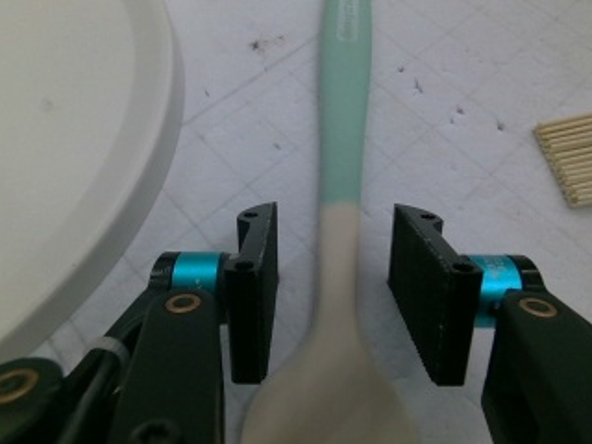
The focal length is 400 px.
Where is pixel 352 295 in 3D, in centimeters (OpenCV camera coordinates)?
(1.4, 1.8, 9.8)

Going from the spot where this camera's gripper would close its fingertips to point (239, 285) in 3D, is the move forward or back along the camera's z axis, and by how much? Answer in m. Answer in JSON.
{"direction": "back", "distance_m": 0.044}

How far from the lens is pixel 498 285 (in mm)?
72

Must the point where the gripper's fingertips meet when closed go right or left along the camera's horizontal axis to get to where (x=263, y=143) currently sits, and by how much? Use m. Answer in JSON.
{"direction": "left", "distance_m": 0.020}

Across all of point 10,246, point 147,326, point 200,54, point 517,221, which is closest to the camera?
point 147,326

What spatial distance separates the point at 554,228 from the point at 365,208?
0.190ft

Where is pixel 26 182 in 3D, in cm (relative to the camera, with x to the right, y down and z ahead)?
(-7.2, -1.1, 10.7)

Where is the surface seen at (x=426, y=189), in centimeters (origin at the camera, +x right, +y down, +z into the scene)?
(4.0, -1.0, 12.3)

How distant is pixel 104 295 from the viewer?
10.6cm

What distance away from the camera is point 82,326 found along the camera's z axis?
0.336 feet

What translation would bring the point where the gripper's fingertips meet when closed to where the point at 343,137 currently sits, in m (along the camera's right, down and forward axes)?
(0.004, -0.033, 0.009)

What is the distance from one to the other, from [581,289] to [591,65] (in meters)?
0.089

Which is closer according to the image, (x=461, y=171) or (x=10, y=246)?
(x=10, y=246)

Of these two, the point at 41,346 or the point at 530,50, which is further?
the point at 530,50

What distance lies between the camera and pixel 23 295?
0.311 ft

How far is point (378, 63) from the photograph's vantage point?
0.470 ft

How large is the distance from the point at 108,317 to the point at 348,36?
11.7 cm

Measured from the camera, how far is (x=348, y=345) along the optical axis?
0.090 meters

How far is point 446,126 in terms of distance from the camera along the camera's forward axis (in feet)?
0.436

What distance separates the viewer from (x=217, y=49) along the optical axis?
0.469 feet

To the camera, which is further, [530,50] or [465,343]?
[530,50]

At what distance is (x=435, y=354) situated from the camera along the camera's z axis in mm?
71

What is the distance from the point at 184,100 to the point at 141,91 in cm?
1.5

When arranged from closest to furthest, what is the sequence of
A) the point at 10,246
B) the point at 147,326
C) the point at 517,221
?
the point at 147,326 → the point at 10,246 → the point at 517,221

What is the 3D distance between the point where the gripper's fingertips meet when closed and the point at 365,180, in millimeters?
23
